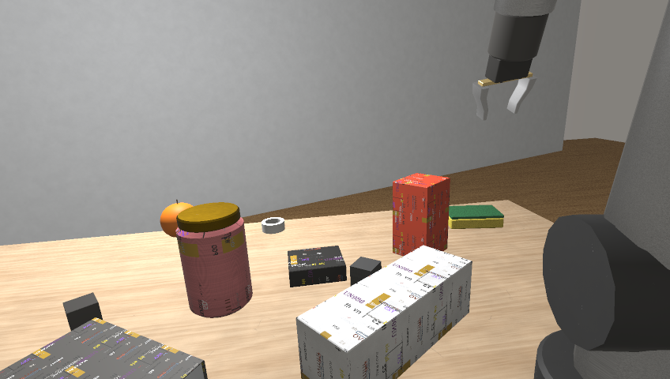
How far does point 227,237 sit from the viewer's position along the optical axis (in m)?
0.452

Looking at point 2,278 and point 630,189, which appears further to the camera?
point 2,278

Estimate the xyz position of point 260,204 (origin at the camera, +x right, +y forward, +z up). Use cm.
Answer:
(-59.9, 288.5, -11.7)

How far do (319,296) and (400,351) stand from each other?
17.8 cm

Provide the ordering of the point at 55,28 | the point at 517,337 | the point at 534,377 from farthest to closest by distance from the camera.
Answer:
the point at 55,28, the point at 517,337, the point at 534,377

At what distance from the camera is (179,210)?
0.722 meters

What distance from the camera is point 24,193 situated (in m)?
2.146

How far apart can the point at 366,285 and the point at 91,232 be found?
255.8 centimetres

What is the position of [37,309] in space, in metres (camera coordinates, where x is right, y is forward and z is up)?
(-0.426, 0.515, -0.172)

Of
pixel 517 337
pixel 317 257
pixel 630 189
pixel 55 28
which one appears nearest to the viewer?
pixel 630 189

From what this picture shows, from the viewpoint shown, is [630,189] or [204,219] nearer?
[630,189]

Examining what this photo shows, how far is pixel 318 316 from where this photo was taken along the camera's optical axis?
0.348 metres

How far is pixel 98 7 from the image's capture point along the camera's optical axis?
212.4 centimetres

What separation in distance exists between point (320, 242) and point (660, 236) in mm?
520

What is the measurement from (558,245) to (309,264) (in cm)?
33.9

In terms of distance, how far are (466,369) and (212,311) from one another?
310 millimetres

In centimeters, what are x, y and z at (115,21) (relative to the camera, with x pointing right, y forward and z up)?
(-132.8, 217.8, 101.7)

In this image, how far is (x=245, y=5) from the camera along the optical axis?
8.233 ft

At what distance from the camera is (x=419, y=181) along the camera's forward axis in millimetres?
587

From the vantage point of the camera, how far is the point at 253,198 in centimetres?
284.6

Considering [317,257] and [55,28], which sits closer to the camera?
[317,257]

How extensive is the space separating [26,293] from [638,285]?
29.97 inches

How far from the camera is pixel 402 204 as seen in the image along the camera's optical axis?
595 millimetres
